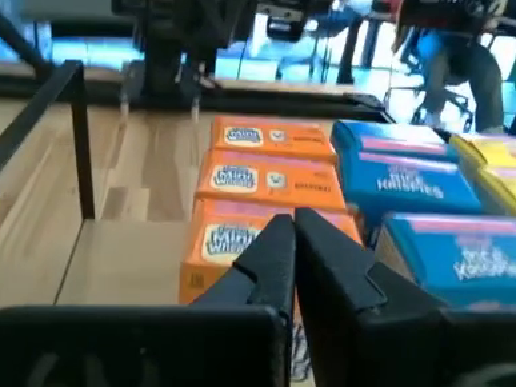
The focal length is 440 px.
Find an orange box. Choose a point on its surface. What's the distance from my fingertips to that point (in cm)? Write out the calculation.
Where the fingertips would meet: pixel (296, 224), depth ~ 10.9 cm
Orange box: pixel (248, 176), depth ~ 21.3 cm
Forward = object depth - fingertip depth = 21.3 - 10.9 = 10.4 cm
Right of the fingertips ~ -1.3 cm
Down from the fingertips ~ -0.6 cm
Straight-line distance = sqrt(forward**2 + right**2 + down**2) = sqrt(10.4**2 + (-1.3)**2 + (-0.6)**2) = 10.5 cm
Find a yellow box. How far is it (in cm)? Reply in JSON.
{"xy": [496, 151], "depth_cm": 27.4}
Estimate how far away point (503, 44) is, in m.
3.555
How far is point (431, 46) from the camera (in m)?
3.136
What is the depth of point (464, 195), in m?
0.224
